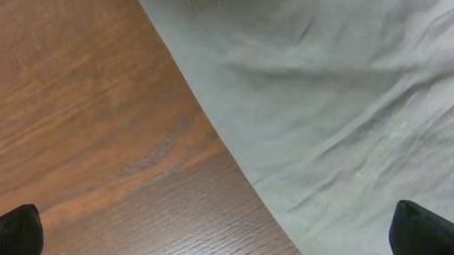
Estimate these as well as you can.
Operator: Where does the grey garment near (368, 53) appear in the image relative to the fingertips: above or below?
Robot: Above.
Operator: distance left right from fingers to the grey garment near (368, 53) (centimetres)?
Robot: Right by 10.8 centimetres.
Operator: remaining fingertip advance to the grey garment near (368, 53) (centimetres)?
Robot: 17.2 centimetres.
